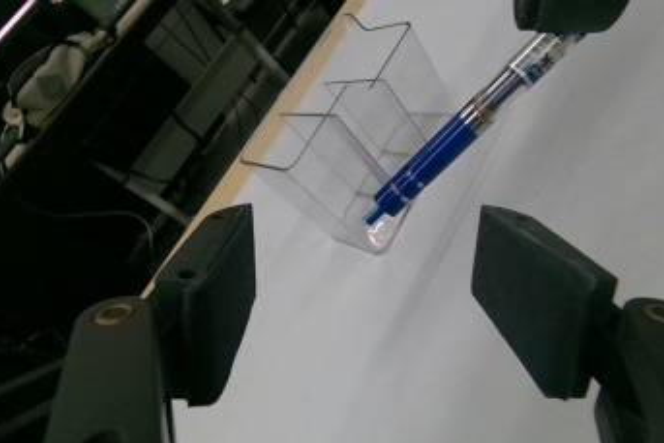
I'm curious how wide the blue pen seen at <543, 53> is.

Roughly 1.1 cm

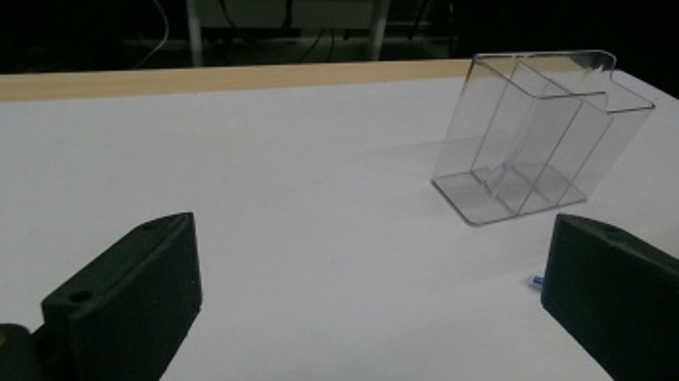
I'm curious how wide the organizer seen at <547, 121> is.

Roughly 13.6 cm

